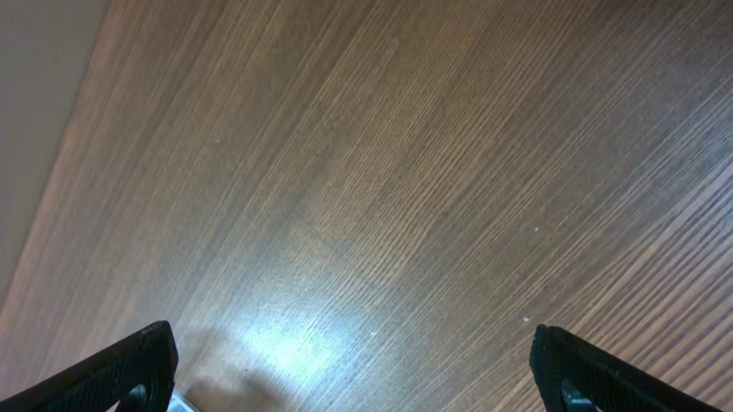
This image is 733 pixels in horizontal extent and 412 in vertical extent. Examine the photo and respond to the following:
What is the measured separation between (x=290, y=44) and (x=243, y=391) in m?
0.327

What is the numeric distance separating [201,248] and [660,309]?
0.375 m

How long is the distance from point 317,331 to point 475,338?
13.4 centimetres

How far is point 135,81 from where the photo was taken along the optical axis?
367 millimetres

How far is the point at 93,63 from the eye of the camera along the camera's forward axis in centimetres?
38.2

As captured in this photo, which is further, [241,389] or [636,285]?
[241,389]

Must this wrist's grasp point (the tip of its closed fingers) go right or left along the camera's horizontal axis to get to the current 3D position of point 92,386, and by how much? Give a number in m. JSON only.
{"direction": "left", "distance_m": 0.048}

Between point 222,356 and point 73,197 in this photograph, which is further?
point 73,197

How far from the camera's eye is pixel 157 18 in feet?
1.152

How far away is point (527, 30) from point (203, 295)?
0.360 metres

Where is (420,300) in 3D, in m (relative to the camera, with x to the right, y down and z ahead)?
(0.046, 0.076, 0.295)

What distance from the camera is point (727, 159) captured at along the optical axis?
0.225 metres

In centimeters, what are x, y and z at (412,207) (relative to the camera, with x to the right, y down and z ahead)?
(3.9, 0.2, 29.0)

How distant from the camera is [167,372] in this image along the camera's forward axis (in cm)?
9.0

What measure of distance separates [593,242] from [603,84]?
0.105m

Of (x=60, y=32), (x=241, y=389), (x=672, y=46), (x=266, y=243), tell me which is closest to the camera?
(x=672, y=46)

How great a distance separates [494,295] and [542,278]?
3.6 centimetres

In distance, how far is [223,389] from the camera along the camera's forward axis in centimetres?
36.8

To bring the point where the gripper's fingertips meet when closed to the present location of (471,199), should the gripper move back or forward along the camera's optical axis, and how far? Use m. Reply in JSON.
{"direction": "forward", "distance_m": 0.181}

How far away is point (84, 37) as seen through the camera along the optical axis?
380 millimetres

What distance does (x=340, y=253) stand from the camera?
0.313m

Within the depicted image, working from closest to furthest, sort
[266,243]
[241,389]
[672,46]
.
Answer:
[672,46] → [266,243] → [241,389]

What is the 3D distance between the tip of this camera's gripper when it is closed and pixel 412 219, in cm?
20.2

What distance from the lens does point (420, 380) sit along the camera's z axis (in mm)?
302

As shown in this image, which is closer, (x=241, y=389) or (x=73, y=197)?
(x=241, y=389)

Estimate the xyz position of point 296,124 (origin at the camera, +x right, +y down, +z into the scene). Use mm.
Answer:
(-57, -68, 316)

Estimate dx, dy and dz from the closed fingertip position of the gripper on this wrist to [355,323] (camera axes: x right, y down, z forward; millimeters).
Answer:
(-6, 66, 221)
